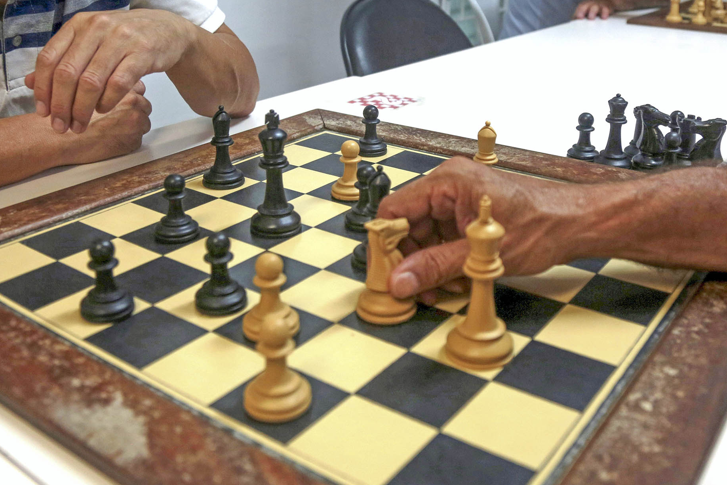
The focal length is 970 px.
Q: i wonder if the white pawn located at (x=276, y=378) is wider than 6 centimeters
A: No
Q: Actual length of the white pawn located at (x=276, y=378), please. Roughly is fine.
A: 5 centimeters
